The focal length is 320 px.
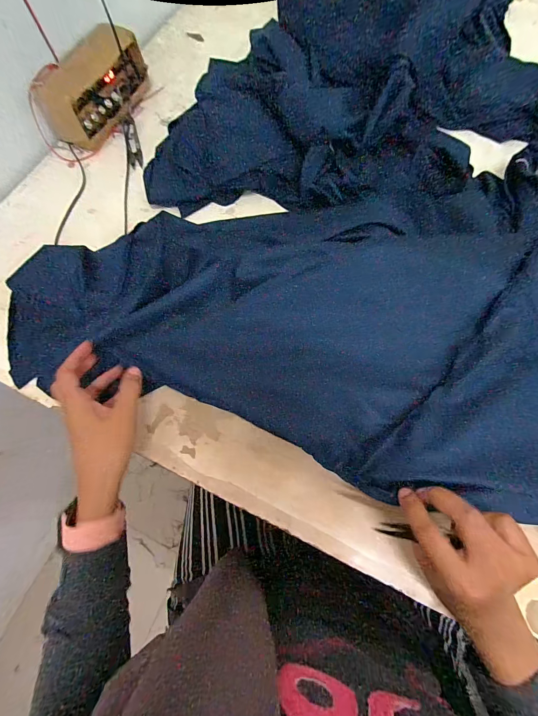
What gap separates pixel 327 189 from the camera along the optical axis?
0.44 m

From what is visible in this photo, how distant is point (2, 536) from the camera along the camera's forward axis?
0.92m

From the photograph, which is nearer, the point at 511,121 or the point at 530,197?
the point at 530,197

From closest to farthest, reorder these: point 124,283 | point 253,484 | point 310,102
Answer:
point 253,484 → point 124,283 → point 310,102

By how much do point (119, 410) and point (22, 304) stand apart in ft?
0.72

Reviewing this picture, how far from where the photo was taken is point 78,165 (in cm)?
51.9

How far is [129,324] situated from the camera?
0.38 m

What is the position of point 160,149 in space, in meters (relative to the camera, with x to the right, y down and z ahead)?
(-0.165, -0.316, 0.487)

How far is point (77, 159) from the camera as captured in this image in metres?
0.52

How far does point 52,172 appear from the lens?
51.4cm

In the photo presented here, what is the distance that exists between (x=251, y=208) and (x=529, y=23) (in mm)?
632

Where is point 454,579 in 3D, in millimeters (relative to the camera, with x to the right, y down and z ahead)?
(133, 160, 231)

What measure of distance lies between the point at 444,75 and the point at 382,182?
0.22 m

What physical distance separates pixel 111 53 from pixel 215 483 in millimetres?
666

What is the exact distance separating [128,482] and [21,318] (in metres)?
0.73

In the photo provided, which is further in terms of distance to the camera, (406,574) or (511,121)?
(511,121)

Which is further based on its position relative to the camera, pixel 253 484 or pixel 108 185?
pixel 108 185

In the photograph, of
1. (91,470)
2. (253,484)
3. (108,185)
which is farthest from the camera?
(108,185)

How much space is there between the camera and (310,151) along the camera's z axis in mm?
450

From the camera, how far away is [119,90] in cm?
52.9

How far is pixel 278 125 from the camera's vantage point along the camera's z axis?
45.9 cm

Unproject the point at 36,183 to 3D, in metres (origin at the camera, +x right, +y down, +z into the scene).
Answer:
(-0.370, -0.278, 0.512)

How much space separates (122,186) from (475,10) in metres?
0.58
